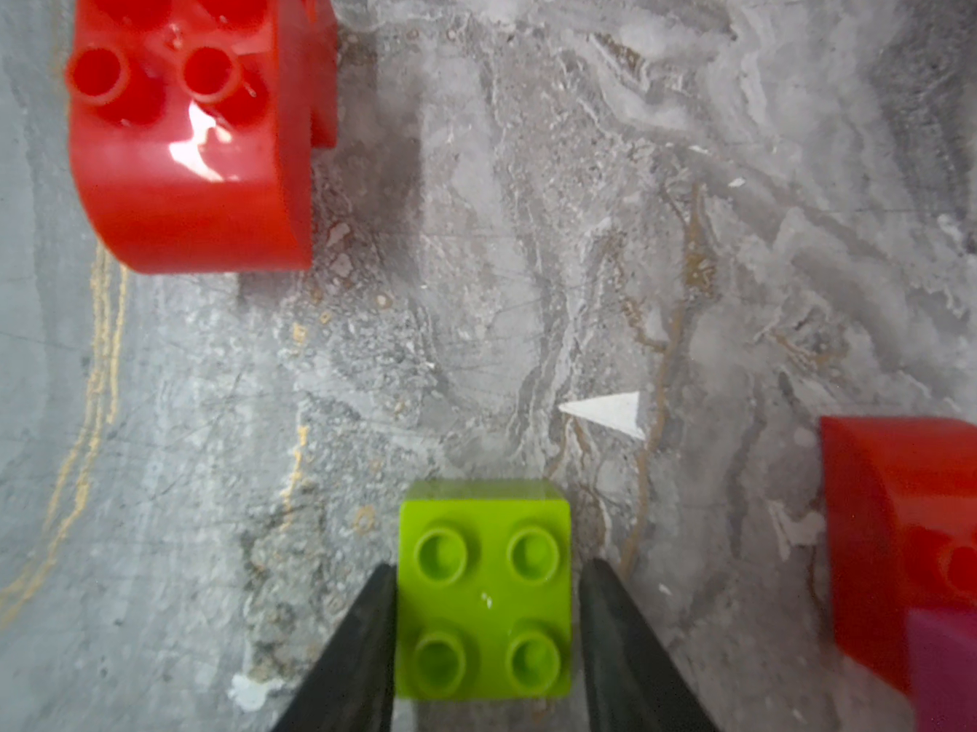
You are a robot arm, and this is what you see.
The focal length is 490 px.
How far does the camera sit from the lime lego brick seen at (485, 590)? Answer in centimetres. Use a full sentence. From the viewpoint of this photo, the lime lego brick seen at (485, 590) is 8.8cm away.
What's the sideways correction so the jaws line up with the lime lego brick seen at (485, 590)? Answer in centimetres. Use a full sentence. The left/right displacement of the lime lego brick seen at (485, 590) relative to the tool tip is 0.3cm to the left.
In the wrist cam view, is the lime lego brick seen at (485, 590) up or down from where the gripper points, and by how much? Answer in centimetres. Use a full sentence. Measured in the wrist cam image, the lime lego brick seen at (485, 590)'s vertical distance from the end effector's aim line is 0.6cm up.
